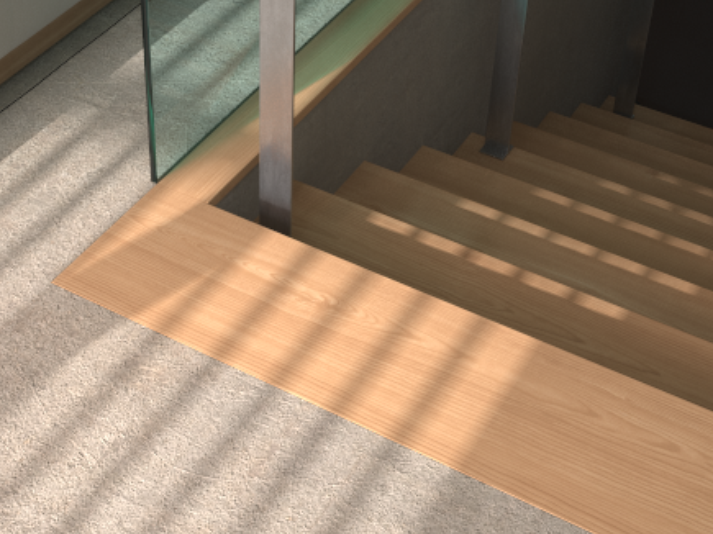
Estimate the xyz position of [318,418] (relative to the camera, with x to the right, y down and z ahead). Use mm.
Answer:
(-60, 236, 2315)

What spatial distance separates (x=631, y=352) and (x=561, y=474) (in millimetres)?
496

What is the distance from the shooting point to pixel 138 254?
8.45 ft

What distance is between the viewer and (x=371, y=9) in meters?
3.20

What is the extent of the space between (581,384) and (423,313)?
289mm

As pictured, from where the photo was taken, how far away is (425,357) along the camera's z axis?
2423 mm

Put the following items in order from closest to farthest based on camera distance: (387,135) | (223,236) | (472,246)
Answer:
(223,236) < (472,246) < (387,135)

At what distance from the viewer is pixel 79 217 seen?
104 inches

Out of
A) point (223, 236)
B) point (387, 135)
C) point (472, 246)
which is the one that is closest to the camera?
point (223, 236)

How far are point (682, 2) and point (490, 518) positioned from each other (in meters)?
4.33

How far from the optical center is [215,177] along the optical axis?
9.00 ft

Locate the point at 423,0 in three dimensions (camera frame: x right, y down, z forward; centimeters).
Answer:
(16, -61, 331)

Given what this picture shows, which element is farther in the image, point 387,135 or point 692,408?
point 387,135

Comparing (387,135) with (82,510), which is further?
(387,135)

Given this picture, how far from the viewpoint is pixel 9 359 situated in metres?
2.37

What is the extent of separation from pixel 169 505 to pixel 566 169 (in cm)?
199

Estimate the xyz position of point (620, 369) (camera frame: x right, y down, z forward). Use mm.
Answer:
(470, 179, 2656)

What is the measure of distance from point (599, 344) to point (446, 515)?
0.64m

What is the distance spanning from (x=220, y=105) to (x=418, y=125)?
86 centimetres

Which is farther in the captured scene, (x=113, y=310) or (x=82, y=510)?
(x=113, y=310)

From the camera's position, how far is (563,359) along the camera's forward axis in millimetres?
2433

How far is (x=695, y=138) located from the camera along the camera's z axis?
5112mm

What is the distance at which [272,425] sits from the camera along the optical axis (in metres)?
2.30
